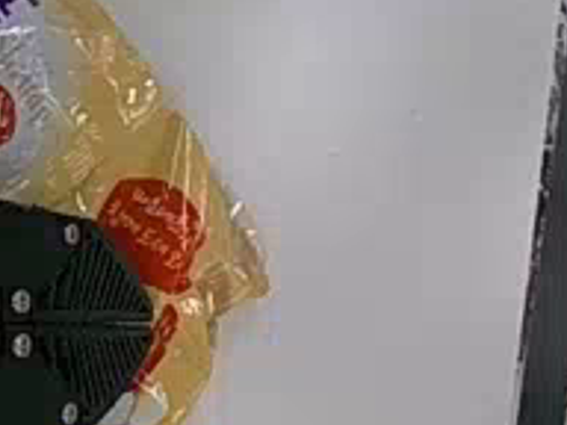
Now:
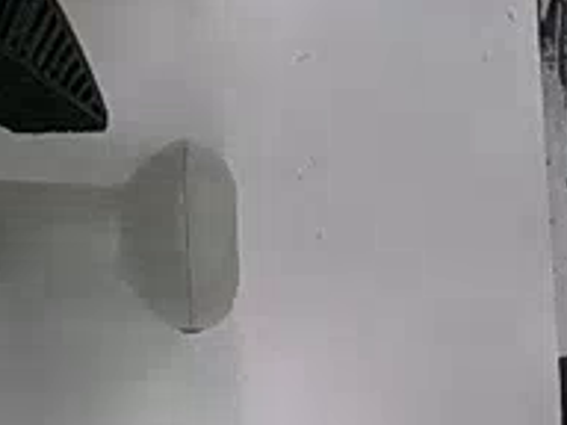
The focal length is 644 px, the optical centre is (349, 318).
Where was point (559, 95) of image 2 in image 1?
[516, 346]
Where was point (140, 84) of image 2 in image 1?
out of view
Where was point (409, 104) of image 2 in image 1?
out of view
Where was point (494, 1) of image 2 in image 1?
out of view
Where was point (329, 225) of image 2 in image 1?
out of view
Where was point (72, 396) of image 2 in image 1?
out of view
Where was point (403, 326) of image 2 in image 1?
out of view
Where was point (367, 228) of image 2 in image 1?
out of view
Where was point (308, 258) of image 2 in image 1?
out of view
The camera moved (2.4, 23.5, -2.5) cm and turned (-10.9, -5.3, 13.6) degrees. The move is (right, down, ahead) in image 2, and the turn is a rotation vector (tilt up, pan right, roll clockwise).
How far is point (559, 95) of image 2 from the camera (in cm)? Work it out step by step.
In image 1: (516, 346)
Lens distortion: small
With the camera's turn undone = (516, 346) rotated by (10.9, 5.3, -13.6) degrees = (571, 173)
Shift in y = 173 - 95 = 78 px
Pixels from centre = 173 - 318 = -145 px
Depth = (focal length * move down - pixels from centre * move ahead) / shift = (644 * 23.5 - (-145) * (-2.5)) / 78 = (15134 - 362.5) / 78 = 14771.5 / 78 = 189.4 cm
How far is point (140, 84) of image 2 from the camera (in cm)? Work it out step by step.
In image 1: out of view, so can't triangulate
Estimated depth ≈ 26.5 cm
